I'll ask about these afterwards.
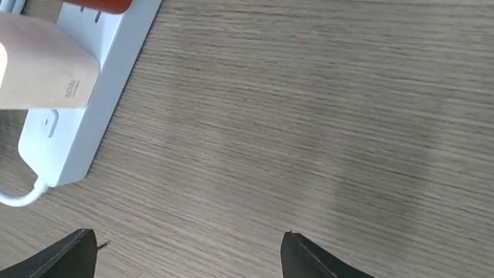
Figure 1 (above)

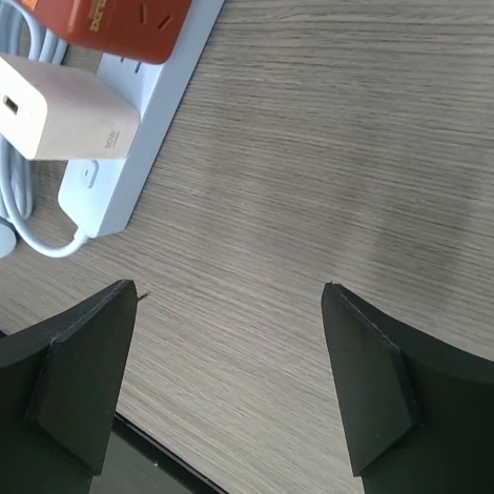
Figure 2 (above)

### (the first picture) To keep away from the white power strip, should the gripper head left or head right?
Right.

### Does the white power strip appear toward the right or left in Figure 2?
Left.

